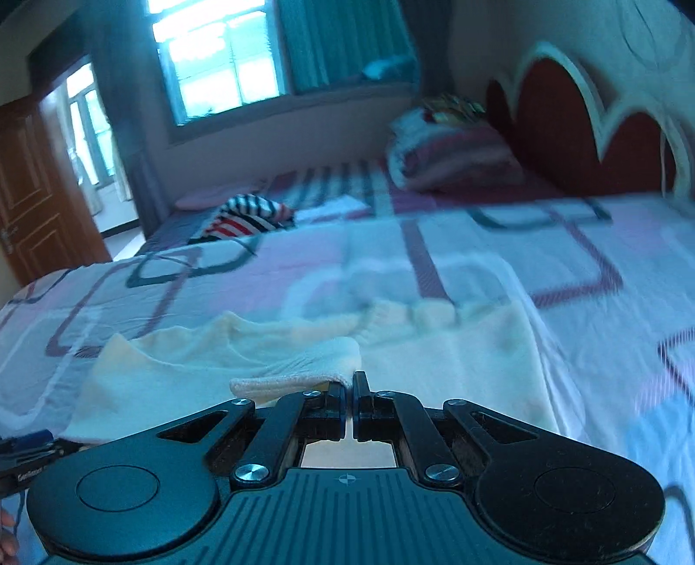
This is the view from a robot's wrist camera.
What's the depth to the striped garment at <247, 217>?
921 mm
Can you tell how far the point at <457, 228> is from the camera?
416 mm
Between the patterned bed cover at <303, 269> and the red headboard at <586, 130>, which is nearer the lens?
the patterned bed cover
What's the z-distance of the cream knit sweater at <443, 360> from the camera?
238 mm
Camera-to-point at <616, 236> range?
339 mm
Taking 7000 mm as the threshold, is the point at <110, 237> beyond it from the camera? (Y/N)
N
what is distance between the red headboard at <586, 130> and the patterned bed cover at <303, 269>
1110 mm
